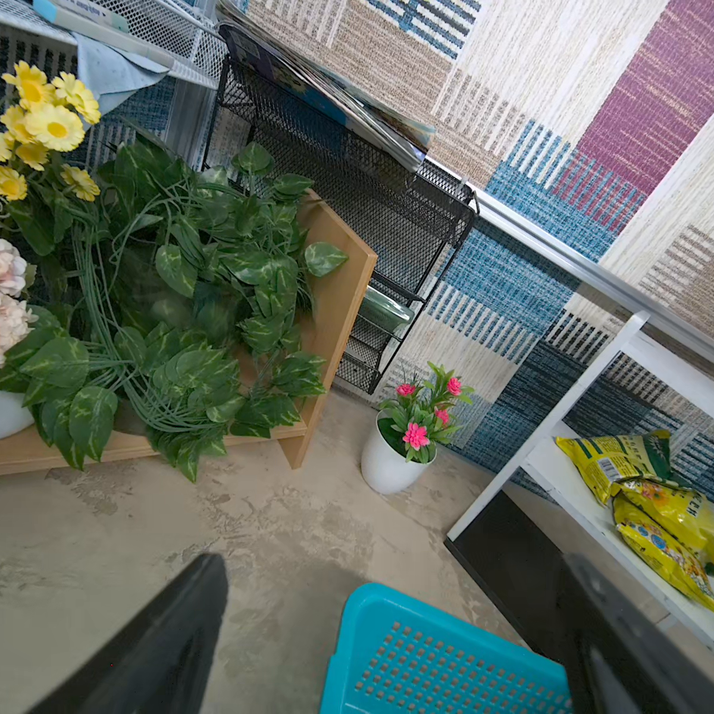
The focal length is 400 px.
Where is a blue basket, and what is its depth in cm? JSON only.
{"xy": [415, 660], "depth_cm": 34.1}
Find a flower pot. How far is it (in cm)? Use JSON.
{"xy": [391, 474], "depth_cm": 55.3}
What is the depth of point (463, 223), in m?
0.607
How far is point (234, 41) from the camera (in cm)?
41.5
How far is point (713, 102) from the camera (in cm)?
52.2
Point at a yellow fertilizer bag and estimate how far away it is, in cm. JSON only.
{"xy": [664, 554], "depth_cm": 41.3}
